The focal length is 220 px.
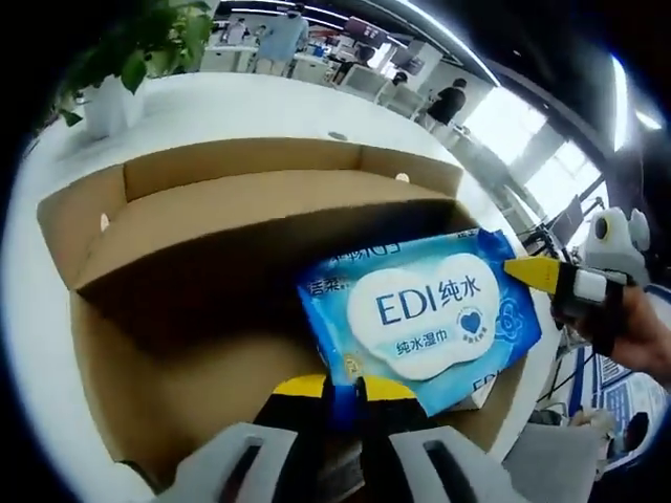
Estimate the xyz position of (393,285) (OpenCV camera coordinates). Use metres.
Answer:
(0.028, 0.007, 0.127)

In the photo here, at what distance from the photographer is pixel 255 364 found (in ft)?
0.425

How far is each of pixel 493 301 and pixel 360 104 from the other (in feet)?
2.730

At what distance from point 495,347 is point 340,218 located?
5.09 inches

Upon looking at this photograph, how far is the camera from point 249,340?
0.446 feet

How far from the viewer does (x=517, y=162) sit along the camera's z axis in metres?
2.756

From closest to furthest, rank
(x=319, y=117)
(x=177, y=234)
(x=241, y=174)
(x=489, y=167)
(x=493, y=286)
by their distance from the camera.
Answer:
(x=177, y=234) → (x=493, y=286) → (x=241, y=174) → (x=319, y=117) → (x=489, y=167)

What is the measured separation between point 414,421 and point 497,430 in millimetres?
73

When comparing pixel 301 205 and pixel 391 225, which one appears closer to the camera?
pixel 301 205

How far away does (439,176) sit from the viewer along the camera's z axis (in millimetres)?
213

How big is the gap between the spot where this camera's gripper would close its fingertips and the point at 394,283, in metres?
0.054

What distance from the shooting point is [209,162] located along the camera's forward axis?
0.528 ft

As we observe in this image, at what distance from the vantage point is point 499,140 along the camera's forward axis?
9.549 feet

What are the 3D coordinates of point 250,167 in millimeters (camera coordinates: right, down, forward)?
(-98, -109, 193)

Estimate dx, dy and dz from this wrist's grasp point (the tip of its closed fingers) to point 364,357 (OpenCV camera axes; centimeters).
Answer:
(1.2, -0.7, -1.6)

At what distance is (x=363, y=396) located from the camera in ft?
0.277

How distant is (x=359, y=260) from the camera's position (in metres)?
0.128

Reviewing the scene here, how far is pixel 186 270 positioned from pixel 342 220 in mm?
82

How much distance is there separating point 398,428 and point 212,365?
11.9 cm

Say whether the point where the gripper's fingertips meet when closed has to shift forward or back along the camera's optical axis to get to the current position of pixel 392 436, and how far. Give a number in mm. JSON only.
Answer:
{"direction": "back", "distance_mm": 68}

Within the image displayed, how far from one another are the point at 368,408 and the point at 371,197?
0.381 ft

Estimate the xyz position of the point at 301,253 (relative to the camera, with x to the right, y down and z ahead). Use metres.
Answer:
(-0.024, -0.011, 0.119)

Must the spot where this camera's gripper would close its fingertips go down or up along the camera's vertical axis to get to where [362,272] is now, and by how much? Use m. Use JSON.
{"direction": "up", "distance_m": 0.050}

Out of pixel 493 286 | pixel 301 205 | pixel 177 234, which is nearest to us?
pixel 177 234

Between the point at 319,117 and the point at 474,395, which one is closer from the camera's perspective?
the point at 474,395

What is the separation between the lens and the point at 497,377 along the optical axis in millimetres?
128

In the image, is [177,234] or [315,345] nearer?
[177,234]
